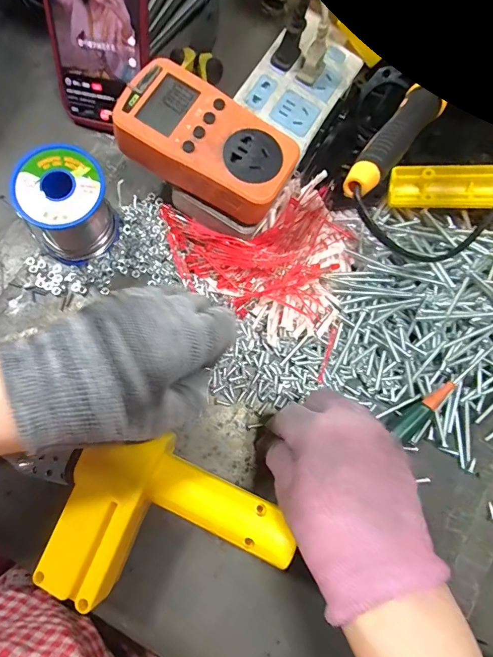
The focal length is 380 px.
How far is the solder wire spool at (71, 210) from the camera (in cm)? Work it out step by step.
Endpoints: (65, 143), (65, 263)
Real span ≈ 9.5 cm
Apparent span = 263 - 143 = 120 px
Depth = focal length · real span / apparent span = 380 · 9.5 / 120 = 30.1 cm
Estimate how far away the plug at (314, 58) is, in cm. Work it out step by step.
Endpoints: (327, 25), (300, 82)
Real span ≈ 5.1 cm
Apparent span = √((327 - 300)² + (82 - 25)²) = 63 px
Depth = focal length · real span / apparent span = 380 · 5.1 / 63 = 30.8 cm
